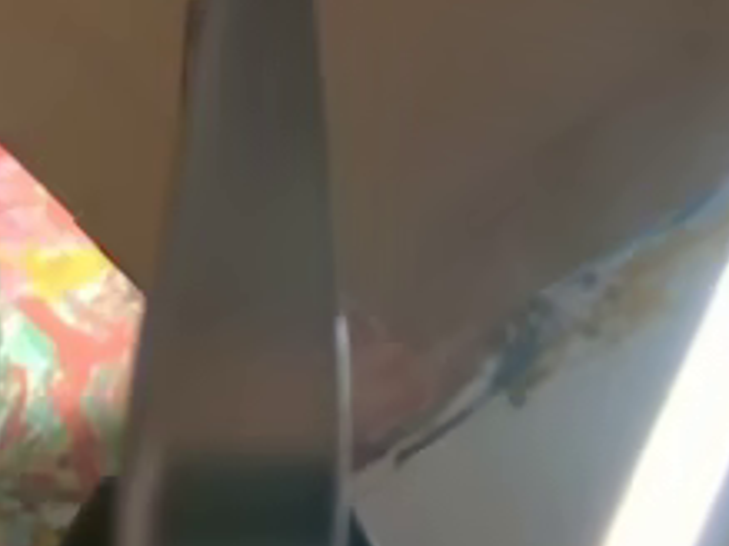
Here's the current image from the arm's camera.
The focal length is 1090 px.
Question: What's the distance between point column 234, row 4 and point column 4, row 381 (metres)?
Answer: 3.18m

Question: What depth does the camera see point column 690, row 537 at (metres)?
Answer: 3.04m

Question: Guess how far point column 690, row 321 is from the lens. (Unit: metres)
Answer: 3.33m

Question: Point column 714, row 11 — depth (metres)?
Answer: 0.95m

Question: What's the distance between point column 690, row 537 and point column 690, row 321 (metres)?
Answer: 0.63m

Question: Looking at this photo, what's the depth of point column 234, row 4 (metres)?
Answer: 0.08m

